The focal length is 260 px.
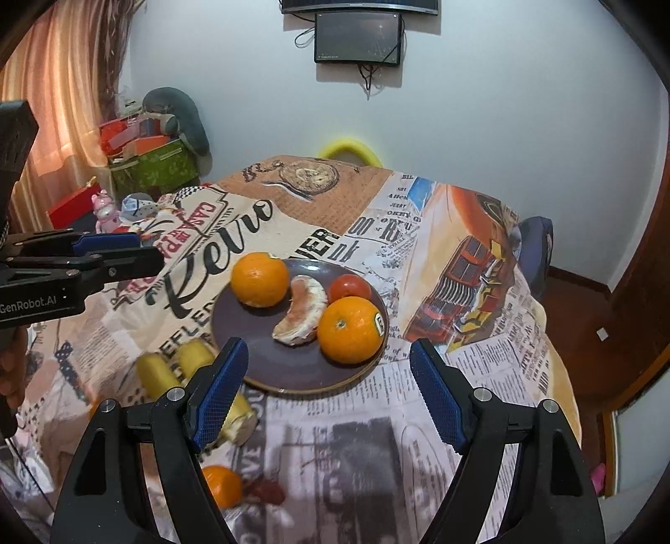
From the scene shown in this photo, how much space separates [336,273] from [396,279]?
0.261 feet

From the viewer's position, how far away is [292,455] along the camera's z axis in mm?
175

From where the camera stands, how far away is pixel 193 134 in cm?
121.7

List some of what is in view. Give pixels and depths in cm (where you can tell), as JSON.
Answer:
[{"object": "yellow ring", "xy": [350, 149]}, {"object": "table", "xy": [499, 366], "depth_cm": 23.3}, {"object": "peeled citrus segment", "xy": [302, 312], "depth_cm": 27.2}, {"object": "red fruit", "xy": [349, 286], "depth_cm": 27.4}, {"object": "dark purple plate", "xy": [260, 360], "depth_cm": 23.9}]

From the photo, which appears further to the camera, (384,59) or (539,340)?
(384,59)

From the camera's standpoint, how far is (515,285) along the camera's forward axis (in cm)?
34.7

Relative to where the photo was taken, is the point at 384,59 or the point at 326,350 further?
the point at 384,59

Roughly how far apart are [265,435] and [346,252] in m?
0.28

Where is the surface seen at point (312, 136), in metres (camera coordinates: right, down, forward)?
(-0.077, -0.731, 1.209)

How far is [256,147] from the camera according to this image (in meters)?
1.32

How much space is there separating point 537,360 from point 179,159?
1766 mm

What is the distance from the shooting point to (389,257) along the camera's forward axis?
379 mm

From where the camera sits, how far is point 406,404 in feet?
0.70

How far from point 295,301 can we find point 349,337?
9.6 centimetres

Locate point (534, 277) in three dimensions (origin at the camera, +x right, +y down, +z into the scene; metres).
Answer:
(1.017, 0.002, 0.975)

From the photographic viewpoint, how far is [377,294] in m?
0.31

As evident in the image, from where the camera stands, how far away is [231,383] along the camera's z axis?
3.52 inches

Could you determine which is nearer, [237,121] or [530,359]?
[530,359]
